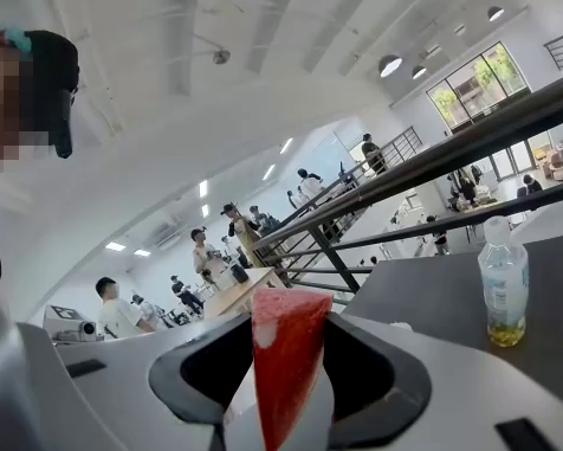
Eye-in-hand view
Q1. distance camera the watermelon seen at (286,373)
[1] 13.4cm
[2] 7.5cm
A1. [2] 7.5cm

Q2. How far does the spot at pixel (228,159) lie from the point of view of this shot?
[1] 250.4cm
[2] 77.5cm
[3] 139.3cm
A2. [1] 250.4cm

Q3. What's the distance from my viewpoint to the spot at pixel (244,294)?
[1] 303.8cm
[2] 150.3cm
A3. [2] 150.3cm

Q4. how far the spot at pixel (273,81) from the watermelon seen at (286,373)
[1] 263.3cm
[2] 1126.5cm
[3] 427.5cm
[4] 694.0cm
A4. [3] 427.5cm

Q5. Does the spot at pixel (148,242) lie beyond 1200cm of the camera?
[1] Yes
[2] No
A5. [2] No

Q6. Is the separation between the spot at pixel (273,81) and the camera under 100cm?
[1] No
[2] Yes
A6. [1] No

